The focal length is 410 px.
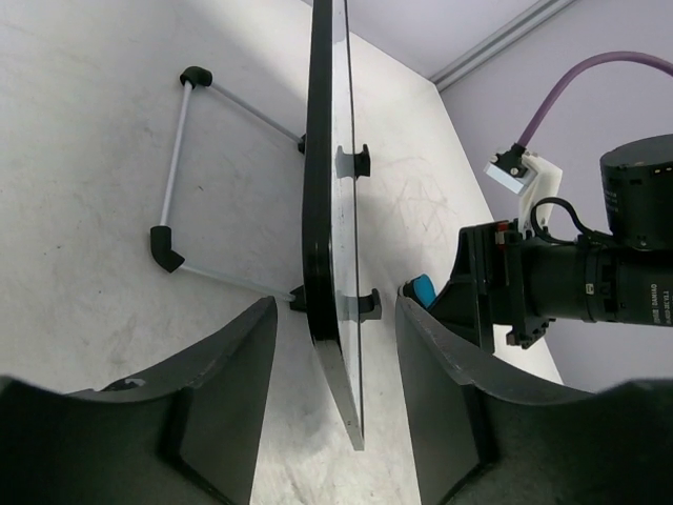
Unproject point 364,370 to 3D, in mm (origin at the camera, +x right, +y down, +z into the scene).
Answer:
(21, 90, 309)

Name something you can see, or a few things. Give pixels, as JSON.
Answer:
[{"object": "wire stand", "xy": [172, 168]}]

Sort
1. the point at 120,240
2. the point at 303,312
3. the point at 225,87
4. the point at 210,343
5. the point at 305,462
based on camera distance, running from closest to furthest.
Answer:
the point at 210,343 → the point at 120,240 → the point at 305,462 → the point at 303,312 → the point at 225,87

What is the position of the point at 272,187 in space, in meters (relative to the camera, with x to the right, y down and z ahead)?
(-0.050, -0.052, 0.316)

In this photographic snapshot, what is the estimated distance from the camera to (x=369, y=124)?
1.623 ft

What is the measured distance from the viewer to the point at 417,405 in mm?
103

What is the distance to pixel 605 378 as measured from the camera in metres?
0.686

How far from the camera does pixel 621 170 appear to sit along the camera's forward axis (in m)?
0.238

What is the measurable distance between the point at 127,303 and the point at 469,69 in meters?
0.783

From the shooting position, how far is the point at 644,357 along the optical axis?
2.132 ft

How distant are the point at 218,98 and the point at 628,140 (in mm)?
658

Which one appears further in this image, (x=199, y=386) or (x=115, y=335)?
(x=115, y=335)

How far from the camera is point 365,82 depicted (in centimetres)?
53.7

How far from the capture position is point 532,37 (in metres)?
0.715

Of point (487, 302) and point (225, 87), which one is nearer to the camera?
point (487, 302)

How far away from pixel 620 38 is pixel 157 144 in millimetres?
743

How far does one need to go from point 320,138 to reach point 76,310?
0.511ft

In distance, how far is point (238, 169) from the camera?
29.6 cm
